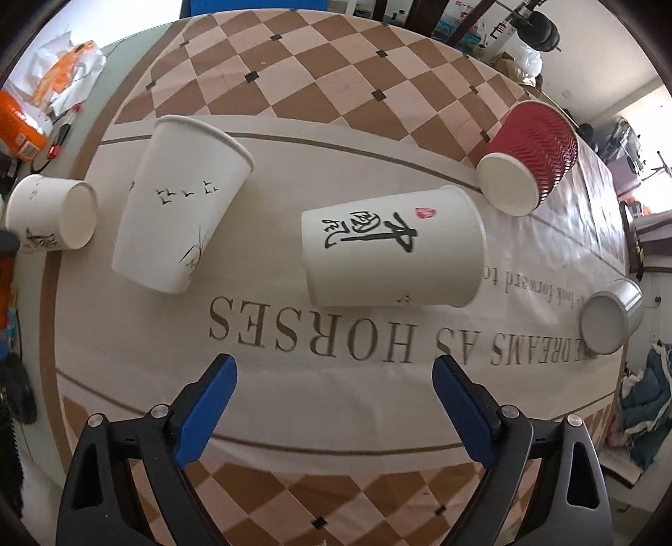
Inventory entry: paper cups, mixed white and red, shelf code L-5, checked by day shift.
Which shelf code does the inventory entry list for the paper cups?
The paper cups are listed under shelf code L-5.
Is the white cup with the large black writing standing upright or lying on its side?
Lying on its side
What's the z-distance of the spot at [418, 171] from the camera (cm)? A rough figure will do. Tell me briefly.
19 cm, roughly.
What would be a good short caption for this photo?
A two-fingered gripper reaches toward several cups scattered on a patterned tablecloth.
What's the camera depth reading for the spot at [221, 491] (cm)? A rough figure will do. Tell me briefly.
It's about 15 cm away.
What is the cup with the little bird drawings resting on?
It is resting on the tablecloth that covers the table.
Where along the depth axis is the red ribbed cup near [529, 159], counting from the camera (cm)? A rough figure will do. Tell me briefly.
The depth is 14 cm.
